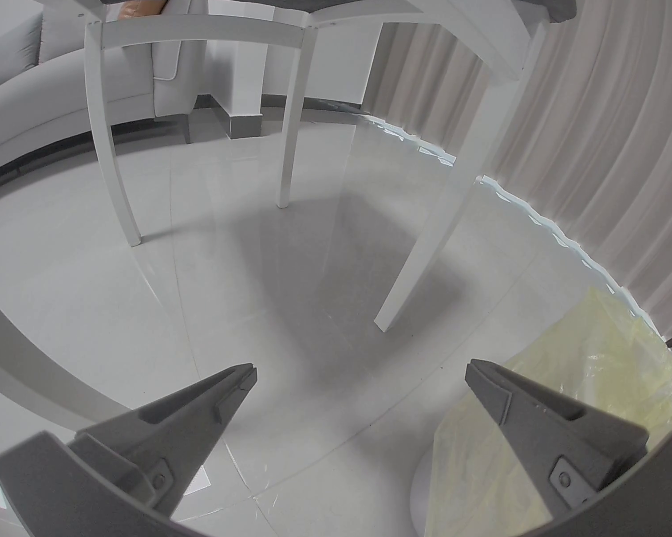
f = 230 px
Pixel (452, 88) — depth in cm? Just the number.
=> 107.8
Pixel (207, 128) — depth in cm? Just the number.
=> 88.3
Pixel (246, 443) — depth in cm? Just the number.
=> 22.0
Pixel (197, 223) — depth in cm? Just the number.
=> 45.1
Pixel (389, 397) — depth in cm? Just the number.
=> 28.6
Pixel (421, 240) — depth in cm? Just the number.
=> 24.2
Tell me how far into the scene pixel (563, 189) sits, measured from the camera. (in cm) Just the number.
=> 79.4
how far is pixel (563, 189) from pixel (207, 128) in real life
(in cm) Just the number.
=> 177.2
